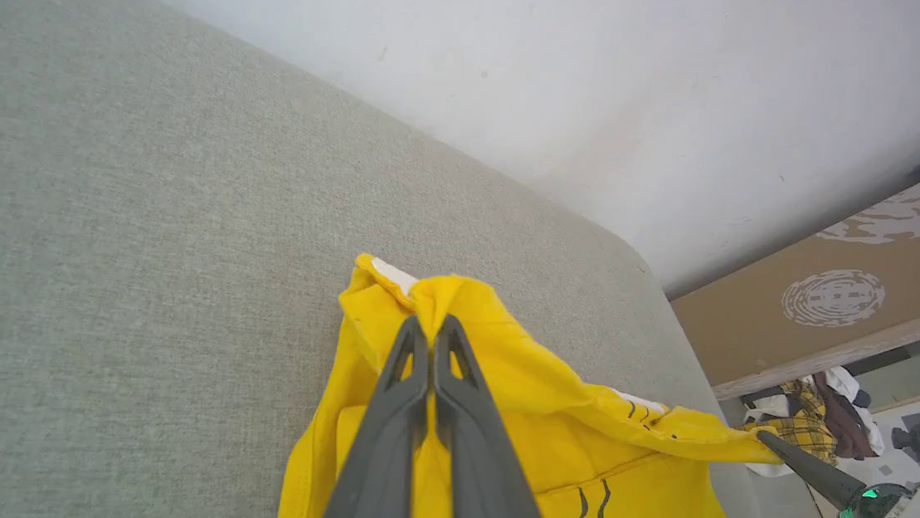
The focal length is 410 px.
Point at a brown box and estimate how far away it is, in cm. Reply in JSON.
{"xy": [864, 289], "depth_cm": 73.8}
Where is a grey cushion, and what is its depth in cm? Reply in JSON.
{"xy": [160, 188], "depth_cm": 20.7}
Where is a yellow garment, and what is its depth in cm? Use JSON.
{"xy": [614, 455], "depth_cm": 31.5}
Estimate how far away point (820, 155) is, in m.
0.712
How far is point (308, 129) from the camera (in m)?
0.309
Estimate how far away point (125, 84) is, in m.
0.232
